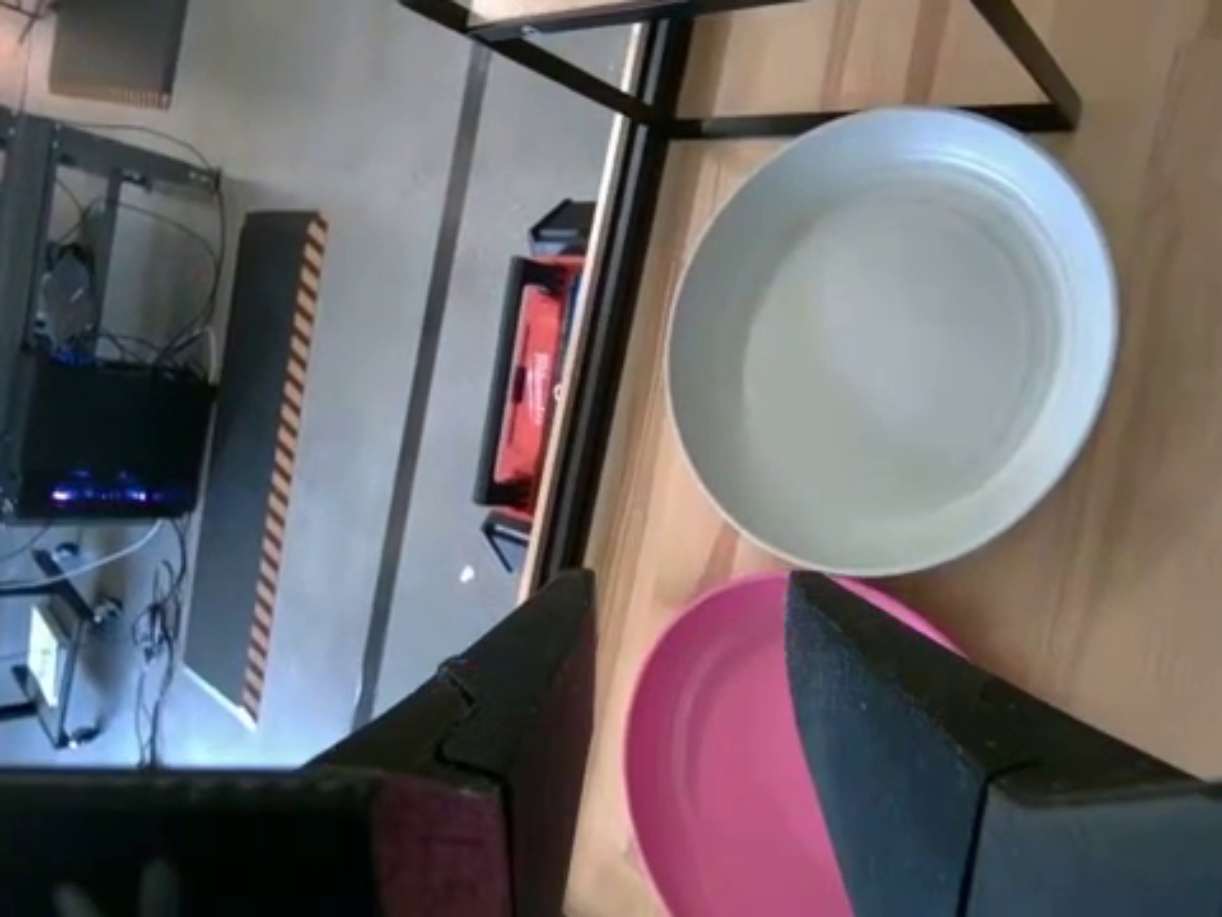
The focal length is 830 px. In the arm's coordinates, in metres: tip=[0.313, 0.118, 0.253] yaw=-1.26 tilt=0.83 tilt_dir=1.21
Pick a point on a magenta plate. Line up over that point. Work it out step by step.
Magenta plate: at (762, 727)
Spot straight below the gripper: (1115, 583)
Error right in the picture: about -0.153 m
Error up in the picture: about -0.067 m
Picture right, in the arm's axes = (cos(yaw), sin(yaw)) = (cos(-1.26), sin(-1.26)) = (0.306, -0.952)
Picture up, in the arm's axes = (-sin(yaw), cos(yaw)) = (0.952, 0.306)
Move = error right * picture right + error up * picture up = -0.153 * (0.306, -0.952) + (-0.067) * (0.952, 0.306) = (-0.111, 0.125) m
New position = tip + move = (0.313, 0.118) + (-0.111, 0.125) = (0.202, 0.243) m
Length of the move = sqrt((-0.111)^2 + 0.125^2) = 0.167 m
Already lined up (within 0.02 m)? 0.167 >= 0.02, so no
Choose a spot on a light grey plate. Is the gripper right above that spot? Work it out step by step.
Light grey plate: at (892, 332)
Spot straight below the gripper: (1115, 583)
Error right in the picture: about -0.077 m
Error up in the picture: about 0.110 m
Picture right, in the arm's axes = (cos(yaw), sin(yaw)) = (cos(-1.26), sin(-1.26)) = (0.306, -0.952)
Picture up, in the arm's axes = (-sin(yaw), cos(yaw)) = (0.952, 0.306)
Move = error right * picture right + error up * picture up = -0.077 * (0.306, -0.952) + 0.110 * (0.952, 0.306) = (0.081, 0.107) m
New position = tip + move = (0.313, 0.118) + (0.081, 0.107) = (0.394, 0.225) m
Length of the move = sqrt(0.081^2 + 0.107^2) = 0.134 m
Lined up (within 0.02 m)? 0.134 >= 0.02, so no
